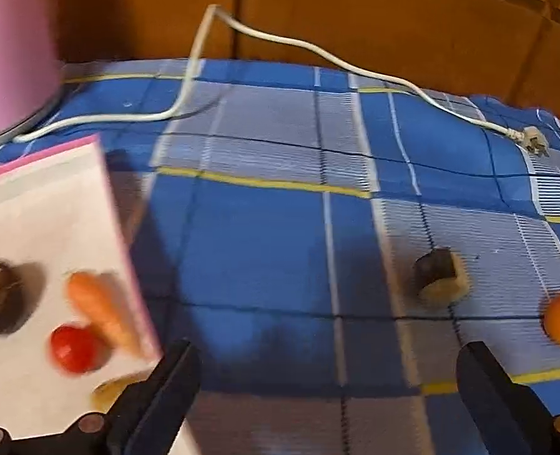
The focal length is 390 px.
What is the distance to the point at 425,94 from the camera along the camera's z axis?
15.86 inches

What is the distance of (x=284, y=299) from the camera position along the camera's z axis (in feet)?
0.727

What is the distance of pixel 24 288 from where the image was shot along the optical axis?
0.649 feet

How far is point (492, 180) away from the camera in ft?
1.071

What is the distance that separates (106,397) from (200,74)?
1.141ft

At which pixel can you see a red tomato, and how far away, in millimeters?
[72, 349], 157 millimeters

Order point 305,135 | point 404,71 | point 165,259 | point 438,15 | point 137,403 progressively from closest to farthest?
point 137,403 < point 165,259 < point 305,135 < point 438,15 < point 404,71

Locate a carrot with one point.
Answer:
(103,313)

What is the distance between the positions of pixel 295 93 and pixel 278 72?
46 millimetres

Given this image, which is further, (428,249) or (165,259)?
(428,249)

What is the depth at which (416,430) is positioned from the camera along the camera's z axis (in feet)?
0.554

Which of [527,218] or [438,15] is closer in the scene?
[527,218]

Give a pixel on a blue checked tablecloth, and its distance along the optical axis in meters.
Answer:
(269, 254), 0.244 meters

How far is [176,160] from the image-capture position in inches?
11.48

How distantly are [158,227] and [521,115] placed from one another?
1.617ft

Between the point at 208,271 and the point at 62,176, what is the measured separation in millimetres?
141

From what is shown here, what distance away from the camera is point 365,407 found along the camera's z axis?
17.8cm

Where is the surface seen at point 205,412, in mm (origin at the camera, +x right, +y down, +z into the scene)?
(-38, 89, 169)

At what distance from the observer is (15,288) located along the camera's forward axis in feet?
0.583

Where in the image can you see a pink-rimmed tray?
[19, 173]

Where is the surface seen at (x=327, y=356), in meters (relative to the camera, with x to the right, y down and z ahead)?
(0.025, 0.070, 0.198)
